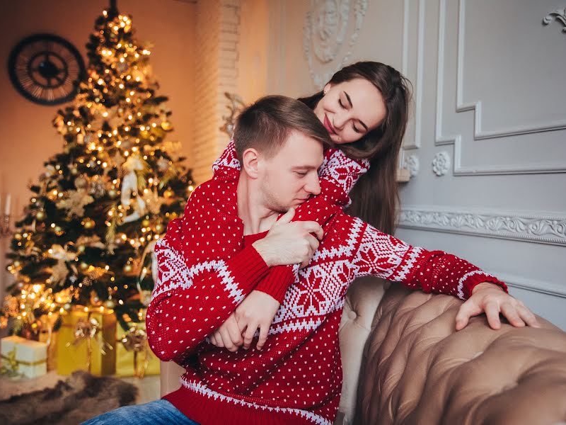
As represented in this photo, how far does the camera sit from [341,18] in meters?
2.64

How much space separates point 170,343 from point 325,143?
2.22ft

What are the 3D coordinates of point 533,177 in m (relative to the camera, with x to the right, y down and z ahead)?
(0.78, -0.11, 1.35)

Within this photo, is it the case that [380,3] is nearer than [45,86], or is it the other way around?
[380,3]

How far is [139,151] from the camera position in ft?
10.7

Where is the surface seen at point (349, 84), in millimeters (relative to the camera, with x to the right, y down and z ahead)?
(225, -434, 1480)

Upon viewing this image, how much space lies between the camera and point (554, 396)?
2.04 feet

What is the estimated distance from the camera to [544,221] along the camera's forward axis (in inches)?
50.7

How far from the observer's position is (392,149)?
1.56 meters

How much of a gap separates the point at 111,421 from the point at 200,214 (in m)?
0.58

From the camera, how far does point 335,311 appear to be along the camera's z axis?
1292 millimetres

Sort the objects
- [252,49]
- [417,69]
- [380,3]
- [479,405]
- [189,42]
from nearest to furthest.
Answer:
[479,405] < [417,69] < [380,3] < [252,49] < [189,42]

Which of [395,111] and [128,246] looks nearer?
[395,111]

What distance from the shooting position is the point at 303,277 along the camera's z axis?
4.10 feet

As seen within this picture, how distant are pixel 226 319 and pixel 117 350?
7.58 ft

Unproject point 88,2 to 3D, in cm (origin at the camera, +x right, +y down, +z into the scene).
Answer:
(-222, -240, 505)

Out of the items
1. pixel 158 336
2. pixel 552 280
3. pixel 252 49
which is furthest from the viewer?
pixel 252 49

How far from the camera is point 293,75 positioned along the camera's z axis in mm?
3376

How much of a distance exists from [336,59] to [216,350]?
211cm

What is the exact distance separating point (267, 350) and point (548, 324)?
0.66 m

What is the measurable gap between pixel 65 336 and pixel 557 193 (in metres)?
3.02

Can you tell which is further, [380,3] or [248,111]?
[380,3]

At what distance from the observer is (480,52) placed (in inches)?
61.7
